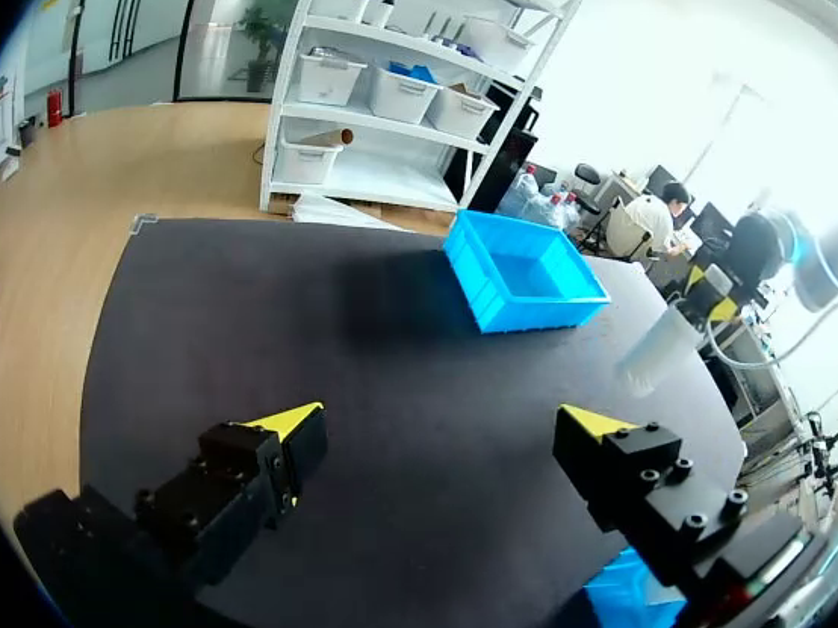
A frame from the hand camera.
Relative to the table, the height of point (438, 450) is 0.0cm.
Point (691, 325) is 17.7cm above the table.
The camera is 27.4cm above the table.
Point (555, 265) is 3.0cm above the table.
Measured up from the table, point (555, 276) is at 1.8cm.
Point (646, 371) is 9.2cm above the table.
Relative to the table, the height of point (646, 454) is 23.0cm.
